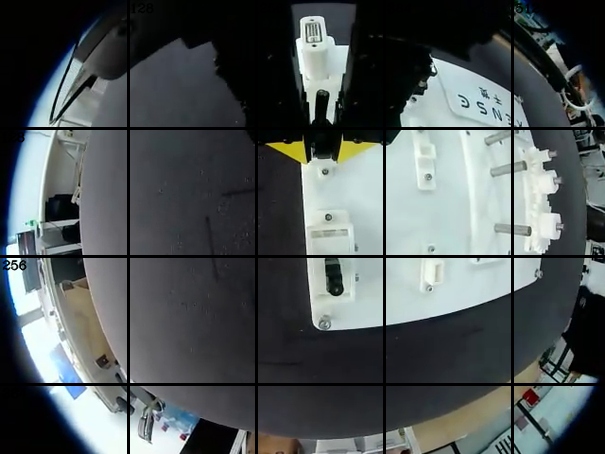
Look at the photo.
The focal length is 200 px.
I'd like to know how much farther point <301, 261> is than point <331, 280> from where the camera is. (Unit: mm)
55 millimeters

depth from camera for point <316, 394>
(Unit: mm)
162 millimeters

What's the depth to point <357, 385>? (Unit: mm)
158 millimeters

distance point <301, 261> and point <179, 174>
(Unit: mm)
138 millimeters

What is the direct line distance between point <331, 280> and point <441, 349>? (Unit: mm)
168 millimeters

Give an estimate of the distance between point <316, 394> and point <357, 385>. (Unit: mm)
44 millimeters

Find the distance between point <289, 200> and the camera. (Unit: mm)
146 millimeters

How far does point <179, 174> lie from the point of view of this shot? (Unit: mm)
151 millimeters

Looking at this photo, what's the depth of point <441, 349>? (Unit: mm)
150 millimeters

